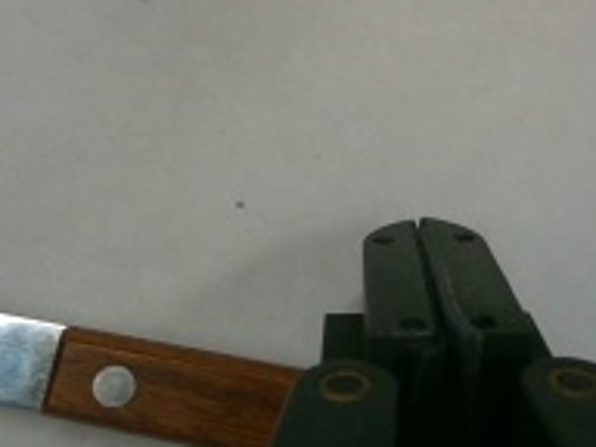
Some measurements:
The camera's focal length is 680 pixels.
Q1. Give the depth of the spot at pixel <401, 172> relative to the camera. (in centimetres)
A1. about 11.7 cm

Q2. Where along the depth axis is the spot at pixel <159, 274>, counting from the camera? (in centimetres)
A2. about 11.3 cm

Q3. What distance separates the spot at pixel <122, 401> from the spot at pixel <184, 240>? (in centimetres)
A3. about 2.8 cm

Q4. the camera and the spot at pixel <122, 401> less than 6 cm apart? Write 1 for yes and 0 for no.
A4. 0

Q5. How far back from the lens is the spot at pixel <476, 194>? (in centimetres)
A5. about 11.7 cm

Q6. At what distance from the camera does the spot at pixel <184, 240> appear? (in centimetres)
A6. about 11.4 cm

